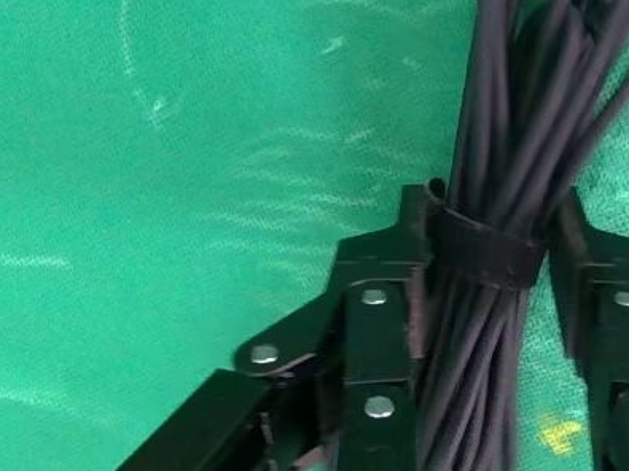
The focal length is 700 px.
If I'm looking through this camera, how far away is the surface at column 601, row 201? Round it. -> approx. 0.17 m
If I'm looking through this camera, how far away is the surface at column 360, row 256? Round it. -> approx. 0.13 m
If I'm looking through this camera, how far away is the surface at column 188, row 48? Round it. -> approx. 0.18 m
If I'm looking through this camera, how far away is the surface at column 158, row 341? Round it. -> approx. 0.21 m
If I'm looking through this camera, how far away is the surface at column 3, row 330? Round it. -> approx. 0.22 m
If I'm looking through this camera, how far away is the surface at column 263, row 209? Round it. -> approx. 0.19 m
